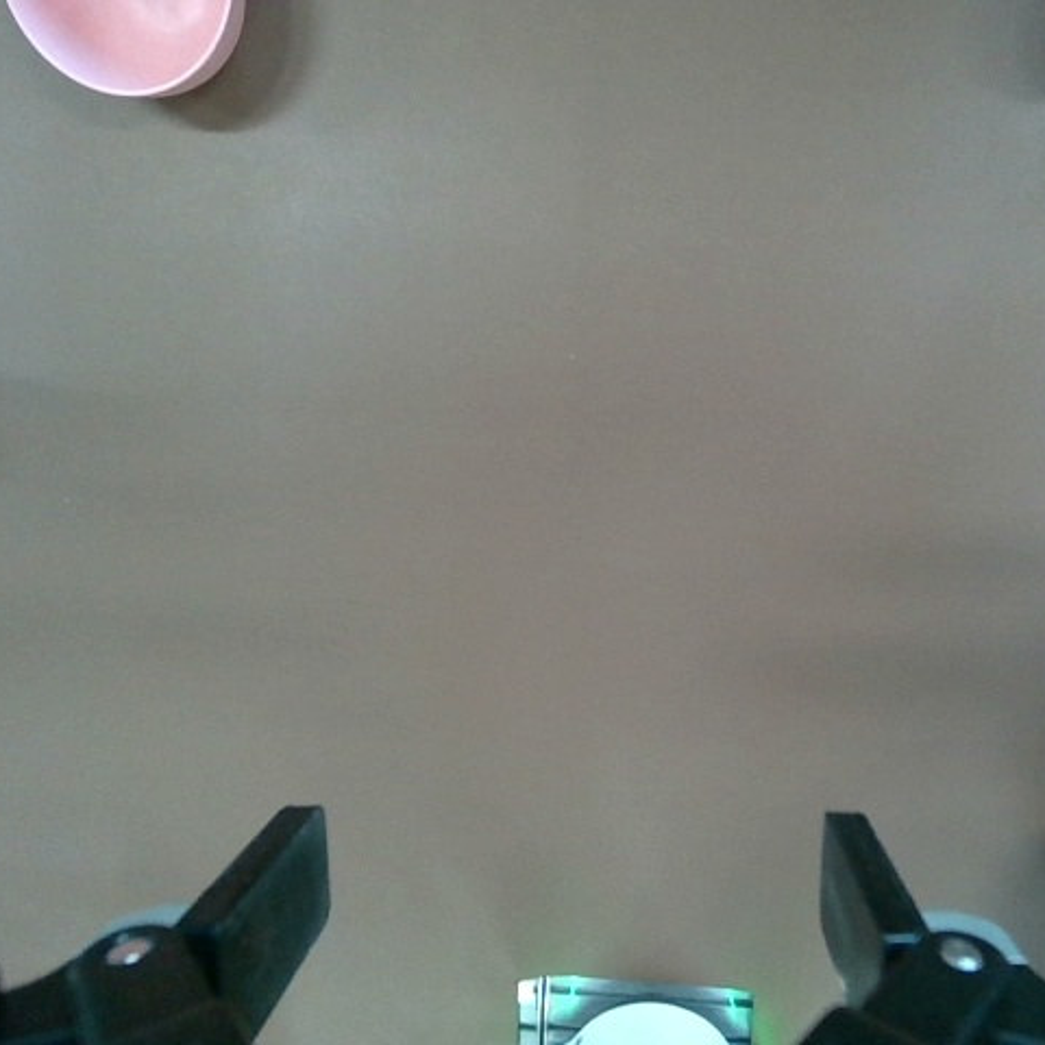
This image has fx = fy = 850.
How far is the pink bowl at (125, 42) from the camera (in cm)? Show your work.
Actual size ≈ 11.0 cm
Edges: (35, 48), (234, 48)
Apparent size = 234 − 35 = 199 px
Distance from the camera = focal length × actual size ÷ apparent size = 850 × 11.0 ÷ 199 = 47.0 cm
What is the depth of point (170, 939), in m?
0.110
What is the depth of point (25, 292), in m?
0.576
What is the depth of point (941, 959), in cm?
10.3
